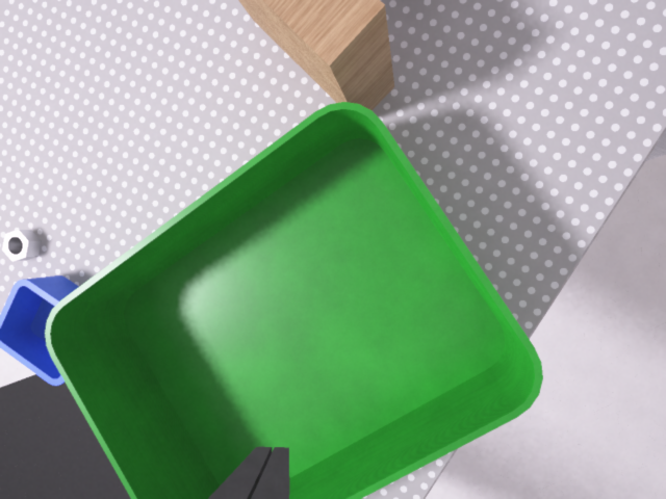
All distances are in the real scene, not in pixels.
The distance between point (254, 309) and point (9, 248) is 23.8 cm.
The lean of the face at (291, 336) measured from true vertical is 90 deg.
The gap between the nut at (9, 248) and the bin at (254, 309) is 9.8 cm.
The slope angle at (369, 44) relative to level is 90 deg.
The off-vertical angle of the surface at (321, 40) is 90 deg.
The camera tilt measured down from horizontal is 79 deg.
